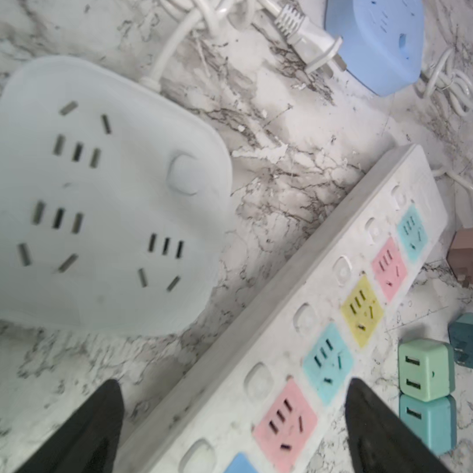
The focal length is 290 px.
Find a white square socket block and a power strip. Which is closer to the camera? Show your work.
White square socket block: pixel (94, 214), depth ≈ 10.9 cm
Power strip: pixel (238, 426), depth ≈ 14.0 cm
Comparison: 10.9 < 14.0
Answer: white square socket block
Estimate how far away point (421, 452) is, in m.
0.065
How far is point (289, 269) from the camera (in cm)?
17.8
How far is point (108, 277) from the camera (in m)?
0.111
